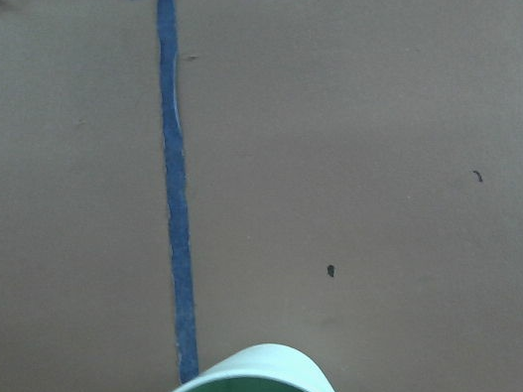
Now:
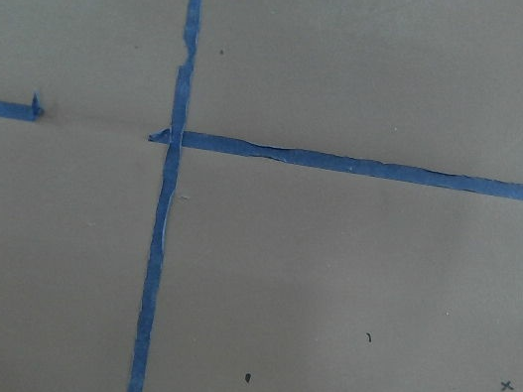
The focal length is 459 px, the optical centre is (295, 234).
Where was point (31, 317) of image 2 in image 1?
[29, 262]
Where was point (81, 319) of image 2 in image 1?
[95, 248]
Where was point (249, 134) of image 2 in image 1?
out of view
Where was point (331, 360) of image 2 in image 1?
[437, 219]
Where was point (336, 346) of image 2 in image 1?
[439, 199]
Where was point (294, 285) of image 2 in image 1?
[361, 132]
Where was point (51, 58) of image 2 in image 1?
out of view
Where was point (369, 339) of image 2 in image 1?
[480, 179]
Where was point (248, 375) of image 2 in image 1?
[331, 267]
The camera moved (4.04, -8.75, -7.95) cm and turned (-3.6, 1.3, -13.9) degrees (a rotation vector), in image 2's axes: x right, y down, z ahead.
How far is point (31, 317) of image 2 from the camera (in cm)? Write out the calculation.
Match in image 1: (29, 262)
Lens distortion: small
Corrected for the turn = (29, 262) rotated by (3.6, -1.3, 13.9) degrees = (19, 167)
Shift in y = 167 - 317 = -150 px
Pixels from centre = 167 - 234 = -67 px
Depth = (focal length * move down - pixels from centre * move ahead) / shift = (459 * (-8.75) - (-67) * (-7.95)) / (-150) = (-4016.25 - 532.65) / (-150) = -4548.9 / (-150) = 30.3 cm
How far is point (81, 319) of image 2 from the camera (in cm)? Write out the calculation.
Match in image 1: (95, 248)
Lens distortion: small
Corrected for the turn = (95, 248) rotated by (3.6, -1.3, 13.9) degrees = (88, 169)
Shift in y = 169 - 319 = -150 px
Pixels from centre = 169 - 234 = -65 px
Depth = (focal length * move down - pixels from centre * move ahead) / shift = (459 * (-8.75) - (-65) * (-7.95)) / (-150) = (-4016.25 - 516.75) / (-150) = -4533 / (-150) = 30.2 cm
